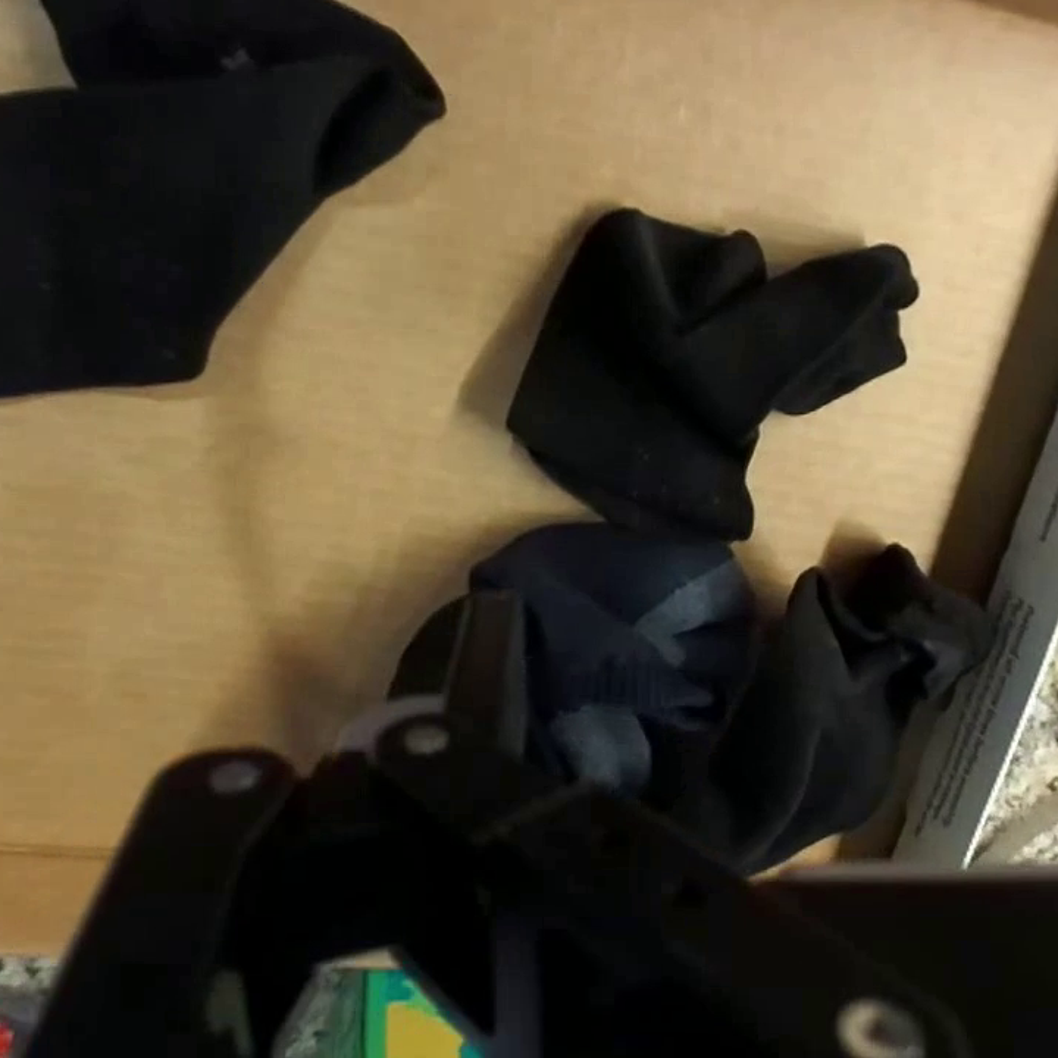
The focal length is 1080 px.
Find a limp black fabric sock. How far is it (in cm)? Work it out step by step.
Location: (689, 343)
Endpoints: (687, 531), (729, 234)
Span in the image = sqrt((729 - 687)^2 + (531 - 234)^2) = 300 px
True span: about 8.6 cm
Depth = focal length * true span / span in the image = 1080 * 8.6 / 300 = 31.0 cm
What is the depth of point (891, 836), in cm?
40.7
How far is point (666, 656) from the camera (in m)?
0.340
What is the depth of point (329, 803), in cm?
11.3
